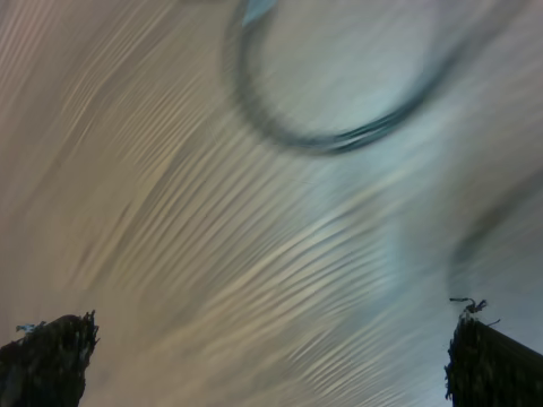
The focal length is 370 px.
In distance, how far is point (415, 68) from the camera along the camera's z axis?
236mm

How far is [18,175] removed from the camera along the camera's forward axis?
1.320 ft

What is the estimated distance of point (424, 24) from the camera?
23.1cm

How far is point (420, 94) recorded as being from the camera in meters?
0.237

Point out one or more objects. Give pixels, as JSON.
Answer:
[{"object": "curved cable", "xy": [335, 138]}]

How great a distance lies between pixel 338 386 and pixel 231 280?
11.8cm

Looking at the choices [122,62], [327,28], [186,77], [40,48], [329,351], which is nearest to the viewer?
[327,28]

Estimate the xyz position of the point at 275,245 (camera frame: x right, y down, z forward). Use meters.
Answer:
(0.003, 0.033, 0.290)

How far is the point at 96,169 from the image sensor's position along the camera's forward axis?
1.168 ft

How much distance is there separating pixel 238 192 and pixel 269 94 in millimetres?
81

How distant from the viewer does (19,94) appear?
388 mm

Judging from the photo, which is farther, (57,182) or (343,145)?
(57,182)

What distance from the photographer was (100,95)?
34.3cm

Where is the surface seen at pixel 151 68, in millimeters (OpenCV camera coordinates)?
(-104, -117, 317)

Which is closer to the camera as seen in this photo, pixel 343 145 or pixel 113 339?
pixel 343 145

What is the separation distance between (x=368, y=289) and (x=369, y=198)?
6.7 cm

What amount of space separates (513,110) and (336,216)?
129 millimetres

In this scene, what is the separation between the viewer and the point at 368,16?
24.4 centimetres
